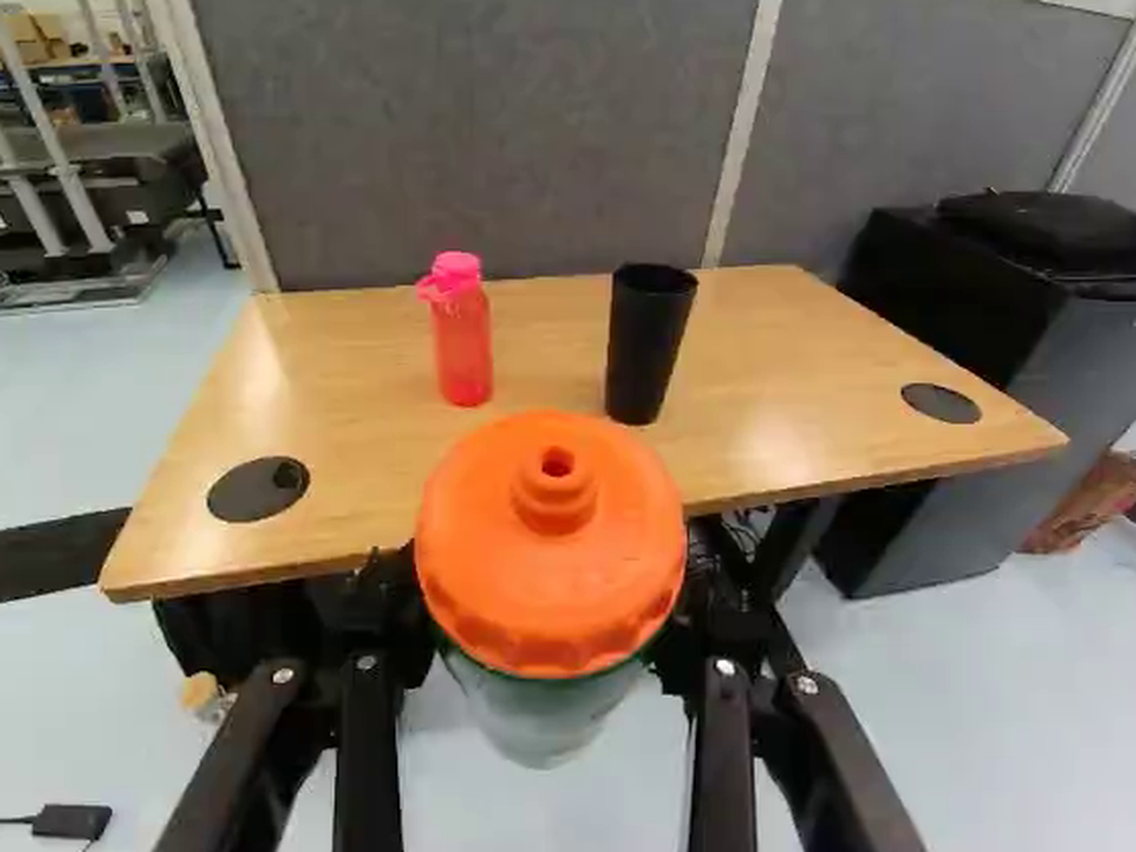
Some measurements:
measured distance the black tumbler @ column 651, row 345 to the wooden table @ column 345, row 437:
0.356 meters
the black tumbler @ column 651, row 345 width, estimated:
0.076 meters
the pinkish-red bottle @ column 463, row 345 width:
0.070 meters
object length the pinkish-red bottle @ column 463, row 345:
0.182 meters
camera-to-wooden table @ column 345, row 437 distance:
0.555 meters
